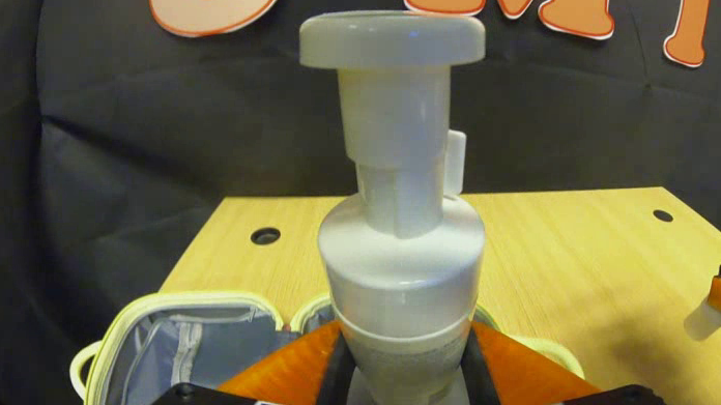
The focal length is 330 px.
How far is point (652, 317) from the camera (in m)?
0.394
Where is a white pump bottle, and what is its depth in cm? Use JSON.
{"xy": [403, 231], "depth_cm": 8.7}
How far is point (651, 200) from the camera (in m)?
0.728
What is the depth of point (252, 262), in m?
0.515
